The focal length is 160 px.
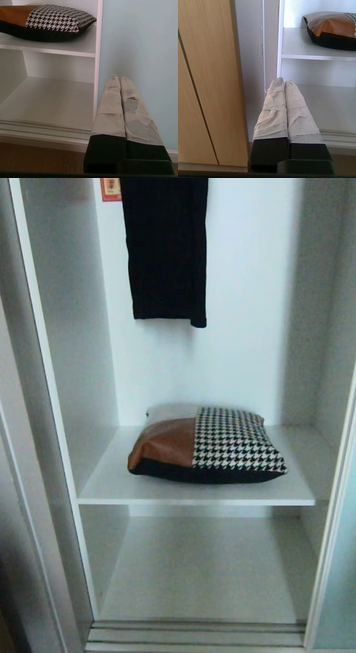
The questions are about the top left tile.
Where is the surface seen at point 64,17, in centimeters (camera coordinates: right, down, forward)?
(-9.8, -29.1, 66.6)

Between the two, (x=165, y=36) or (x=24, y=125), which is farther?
(x=24, y=125)

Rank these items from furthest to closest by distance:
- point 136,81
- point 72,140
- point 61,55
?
1. point 61,55
2. point 72,140
3. point 136,81

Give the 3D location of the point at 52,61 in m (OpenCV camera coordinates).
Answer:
(-0.268, -0.204, 1.217)

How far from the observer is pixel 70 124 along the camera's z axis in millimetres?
920

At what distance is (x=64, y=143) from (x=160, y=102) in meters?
0.513

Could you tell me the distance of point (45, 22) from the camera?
669 mm

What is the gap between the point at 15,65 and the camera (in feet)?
3.753

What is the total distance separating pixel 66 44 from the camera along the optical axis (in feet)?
2.359

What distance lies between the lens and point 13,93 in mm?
1139

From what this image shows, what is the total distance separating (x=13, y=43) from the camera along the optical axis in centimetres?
71.4

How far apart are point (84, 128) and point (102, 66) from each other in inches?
17.08

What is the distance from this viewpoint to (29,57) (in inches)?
48.25

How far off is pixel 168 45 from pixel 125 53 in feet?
0.466

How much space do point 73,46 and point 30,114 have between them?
51.2 centimetres

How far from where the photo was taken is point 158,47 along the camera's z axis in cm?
51.7

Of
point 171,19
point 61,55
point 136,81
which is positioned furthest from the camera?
point 61,55

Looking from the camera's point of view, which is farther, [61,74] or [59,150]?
[61,74]

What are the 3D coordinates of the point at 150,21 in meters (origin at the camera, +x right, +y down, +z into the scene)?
(0.186, -0.206, 0.479)

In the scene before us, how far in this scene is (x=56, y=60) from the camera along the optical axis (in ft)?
3.962

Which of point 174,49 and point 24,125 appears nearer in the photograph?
point 174,49

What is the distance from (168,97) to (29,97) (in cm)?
85.8

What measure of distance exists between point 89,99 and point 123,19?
68.3 cm
